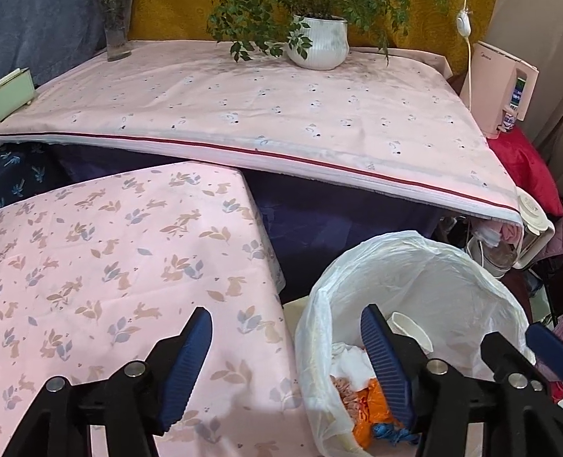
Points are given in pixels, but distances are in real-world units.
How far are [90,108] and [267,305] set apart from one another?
0.544m

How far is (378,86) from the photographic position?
599mm

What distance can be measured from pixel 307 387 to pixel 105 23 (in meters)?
1.214

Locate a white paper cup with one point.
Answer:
(417,333)

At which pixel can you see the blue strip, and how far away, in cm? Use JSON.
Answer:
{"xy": [394, 434], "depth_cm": 29.4}

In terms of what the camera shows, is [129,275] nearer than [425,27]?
Yes

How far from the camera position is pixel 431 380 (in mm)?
68

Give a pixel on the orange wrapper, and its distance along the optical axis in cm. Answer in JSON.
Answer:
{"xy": [368, 410], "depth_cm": 31.2}

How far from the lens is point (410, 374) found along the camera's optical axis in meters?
0.075

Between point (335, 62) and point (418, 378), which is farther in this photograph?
point (335, 62)

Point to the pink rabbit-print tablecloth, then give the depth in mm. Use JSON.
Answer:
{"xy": [69, 281], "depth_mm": 266}

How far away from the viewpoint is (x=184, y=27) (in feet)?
2.937

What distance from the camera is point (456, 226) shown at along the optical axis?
0.624 meters

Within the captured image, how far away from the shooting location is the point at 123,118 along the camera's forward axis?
0.427m

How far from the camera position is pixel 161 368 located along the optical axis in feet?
0.255

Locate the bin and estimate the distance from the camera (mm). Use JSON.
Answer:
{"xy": [380, 247], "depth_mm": 284}

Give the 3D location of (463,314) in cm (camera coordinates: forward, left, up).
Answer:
(31.0, -23.0, -10.9)

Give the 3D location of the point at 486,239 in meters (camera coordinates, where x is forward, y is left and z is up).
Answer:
(0.396, -0.334, -0.017)

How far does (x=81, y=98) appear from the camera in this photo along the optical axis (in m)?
0.559

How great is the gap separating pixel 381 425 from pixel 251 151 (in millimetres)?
408

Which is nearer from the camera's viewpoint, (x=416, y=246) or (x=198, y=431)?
(x=198, y=431)

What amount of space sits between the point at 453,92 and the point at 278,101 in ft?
1.639
